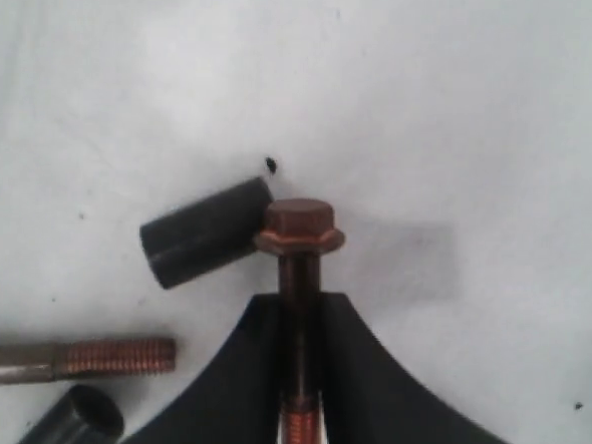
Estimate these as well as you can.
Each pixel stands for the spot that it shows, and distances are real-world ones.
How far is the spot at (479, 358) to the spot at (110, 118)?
124 millimeters

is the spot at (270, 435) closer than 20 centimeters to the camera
Yes

